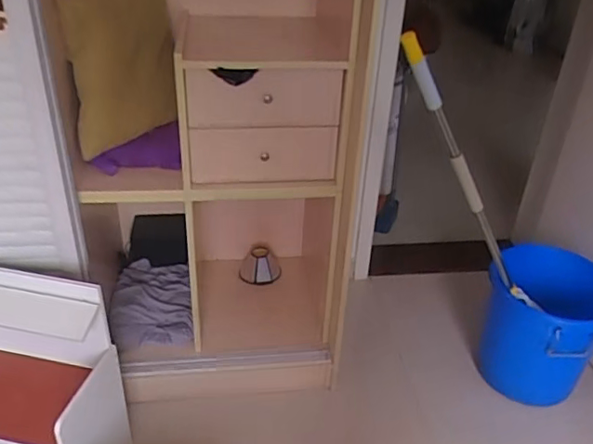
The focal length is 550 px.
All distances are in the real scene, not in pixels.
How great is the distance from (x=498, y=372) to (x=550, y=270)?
14.37 inches

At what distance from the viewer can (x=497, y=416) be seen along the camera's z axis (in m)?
1.764

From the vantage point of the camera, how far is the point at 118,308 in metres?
1.696

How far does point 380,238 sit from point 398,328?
545 mm

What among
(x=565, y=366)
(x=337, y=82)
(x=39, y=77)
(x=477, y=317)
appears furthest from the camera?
(x=477, y=317)

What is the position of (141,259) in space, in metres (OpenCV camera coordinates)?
(-0.530, 0.129, 1.890)

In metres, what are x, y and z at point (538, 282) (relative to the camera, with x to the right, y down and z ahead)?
(0.705, 0.177, 1.607)

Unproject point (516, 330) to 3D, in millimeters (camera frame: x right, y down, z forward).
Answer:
(665, 328, 1670)

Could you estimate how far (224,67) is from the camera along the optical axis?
1.216 meters

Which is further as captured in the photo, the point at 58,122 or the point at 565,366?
the point at 565,366

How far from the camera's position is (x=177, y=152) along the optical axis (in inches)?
56.91

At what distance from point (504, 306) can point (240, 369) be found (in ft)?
2.688

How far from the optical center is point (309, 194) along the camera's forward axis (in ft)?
4.826

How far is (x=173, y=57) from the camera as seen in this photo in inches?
45.25

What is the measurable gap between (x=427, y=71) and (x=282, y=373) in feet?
3.343

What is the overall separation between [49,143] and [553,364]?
152.3 cm

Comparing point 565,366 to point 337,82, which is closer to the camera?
point 337,82

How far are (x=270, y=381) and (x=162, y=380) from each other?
325 mm

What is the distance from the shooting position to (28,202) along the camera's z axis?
1.272 m

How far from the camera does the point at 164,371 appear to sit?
1624mm

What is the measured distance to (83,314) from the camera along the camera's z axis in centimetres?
130.0

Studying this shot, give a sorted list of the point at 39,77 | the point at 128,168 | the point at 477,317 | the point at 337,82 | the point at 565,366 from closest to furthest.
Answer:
the point at 39,77, the point at 337,82, the point at 128,168, the point at 565,366, the point at 477,317

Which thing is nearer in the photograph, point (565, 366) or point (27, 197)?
point (27, 197)
